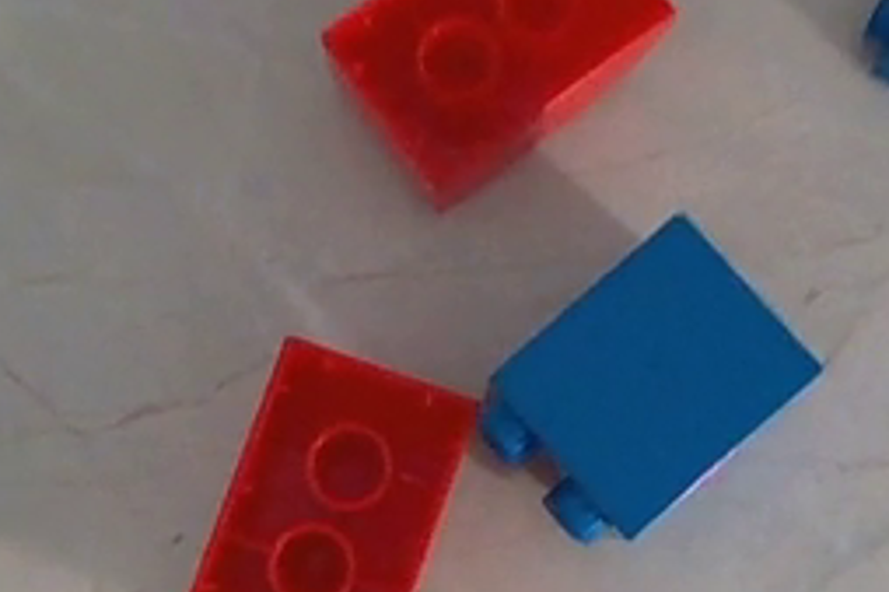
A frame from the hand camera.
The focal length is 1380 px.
| the blue brick near 670,359 physical width (cm) | 3.9 |
| Distance (the small red lego near 484,50, the blue brick near 670,359) (cm) | 5.7 |
| measured depth of the blue brick near 670,359 (cm) | 20.1 |
| the small red lego near 484,50 depth (from camera) (cm) | 21.7 |
